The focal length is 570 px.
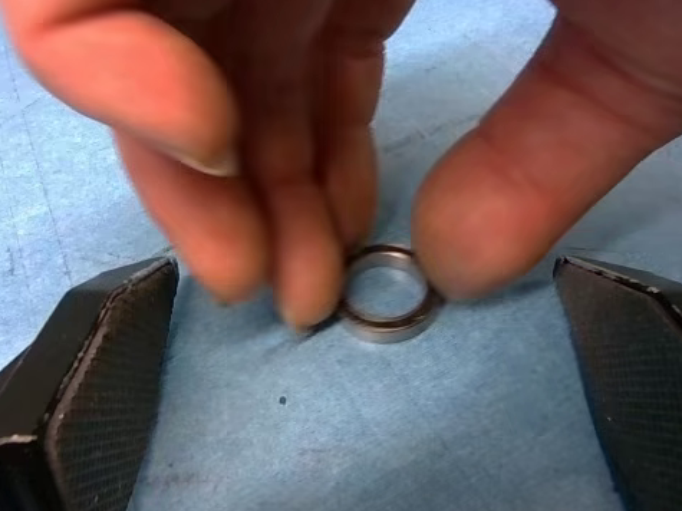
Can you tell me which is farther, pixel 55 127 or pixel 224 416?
pixel 55 127

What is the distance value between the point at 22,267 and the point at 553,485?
11.2cm

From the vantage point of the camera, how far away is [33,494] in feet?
0.195

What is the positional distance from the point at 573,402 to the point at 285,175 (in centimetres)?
6.3

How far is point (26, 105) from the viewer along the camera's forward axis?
0.526ft

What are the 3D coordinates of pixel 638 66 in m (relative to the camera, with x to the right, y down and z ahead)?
(0.036, -0.023, 0.069)

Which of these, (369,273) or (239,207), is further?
(369,273)

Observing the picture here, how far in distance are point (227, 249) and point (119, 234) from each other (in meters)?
0.053

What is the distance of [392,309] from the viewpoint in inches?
4.34

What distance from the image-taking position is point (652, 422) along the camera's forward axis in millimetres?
77

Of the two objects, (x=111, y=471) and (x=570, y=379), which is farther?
(x=570, y=379)

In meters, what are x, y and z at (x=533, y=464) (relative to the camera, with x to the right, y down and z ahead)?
(0.030, 0.033, 0.092)

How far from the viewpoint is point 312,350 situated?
0.105 meters

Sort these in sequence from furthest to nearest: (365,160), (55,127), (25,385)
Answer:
(55,127)
(365,160)
(25,385)

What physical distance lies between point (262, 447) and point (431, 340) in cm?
3.6

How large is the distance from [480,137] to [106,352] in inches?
2.52

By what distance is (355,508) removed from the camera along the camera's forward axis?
0.088 meters

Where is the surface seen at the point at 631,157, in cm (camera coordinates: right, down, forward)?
(4.1, -1.4, 8.0)

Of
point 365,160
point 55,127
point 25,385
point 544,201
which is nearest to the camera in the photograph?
point 25,385

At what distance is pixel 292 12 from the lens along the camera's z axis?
85 millimetres

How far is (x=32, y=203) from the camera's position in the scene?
13.4 cm

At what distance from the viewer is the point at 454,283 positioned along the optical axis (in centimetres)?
9.4

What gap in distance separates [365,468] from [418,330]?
0.027 metres
